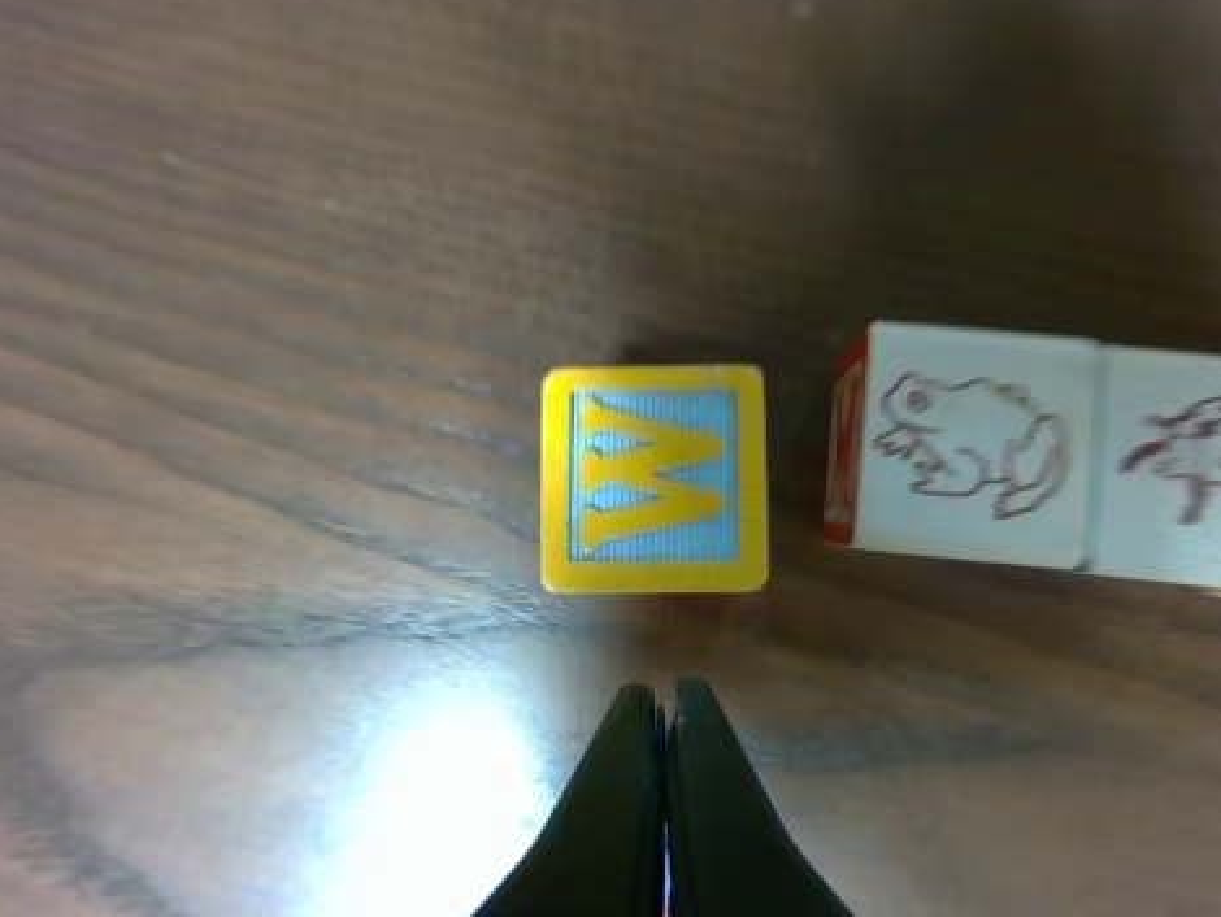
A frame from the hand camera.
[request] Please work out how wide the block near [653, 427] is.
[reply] I'd estimate 3.0 cm.
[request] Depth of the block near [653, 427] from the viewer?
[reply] It's 11.3 cm away.
